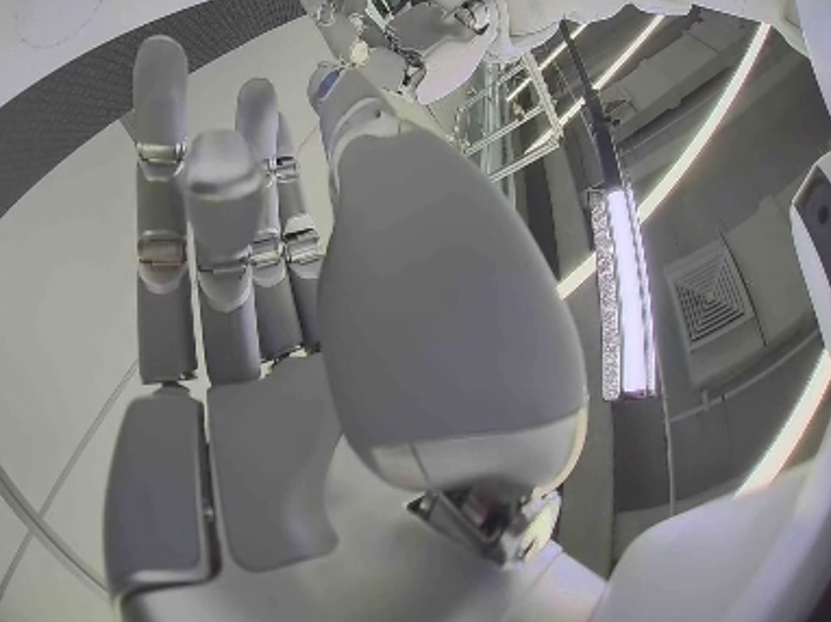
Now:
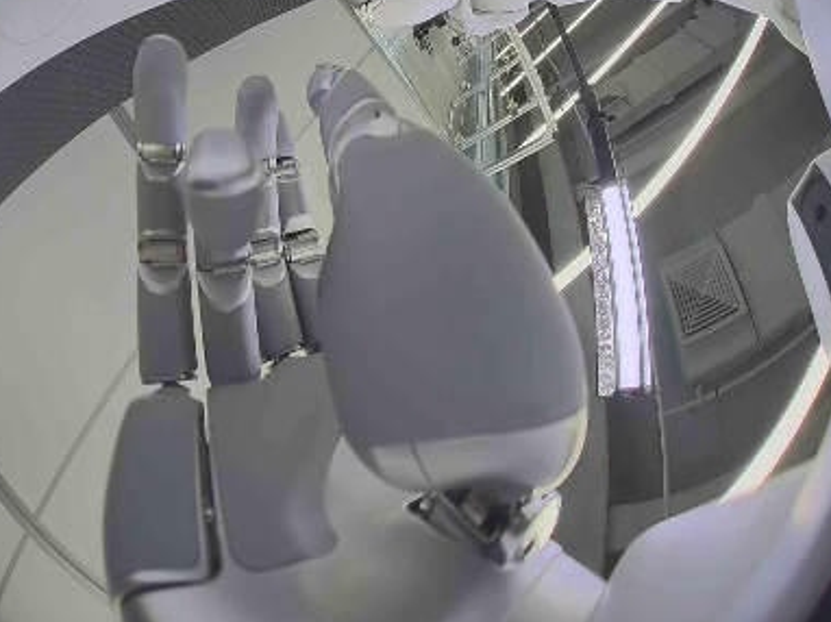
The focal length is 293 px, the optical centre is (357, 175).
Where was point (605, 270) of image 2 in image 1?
[611, 275]
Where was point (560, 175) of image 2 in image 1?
[566, 181]
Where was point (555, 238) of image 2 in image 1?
[561, 244]
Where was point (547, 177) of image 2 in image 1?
[553, 184]
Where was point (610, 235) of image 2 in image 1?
[615, 239]
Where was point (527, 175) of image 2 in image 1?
[533, 181]
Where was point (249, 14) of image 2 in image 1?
[259, 21]
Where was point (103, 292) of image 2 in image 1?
[110, 294]
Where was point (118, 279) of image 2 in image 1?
[126, 281]
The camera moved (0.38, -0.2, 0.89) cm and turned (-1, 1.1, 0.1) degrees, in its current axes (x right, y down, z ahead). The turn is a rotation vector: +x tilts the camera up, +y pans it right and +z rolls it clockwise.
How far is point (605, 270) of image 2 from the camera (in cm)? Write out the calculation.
In image 1: (611, 275)
Lens distortion: too large to triangulate
Depth ≈ 47.2 cm
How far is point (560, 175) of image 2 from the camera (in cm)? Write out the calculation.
In image 1: (566, 181)
Lens distortion: too large to triangulate
Depth ≈ 213.4 cm
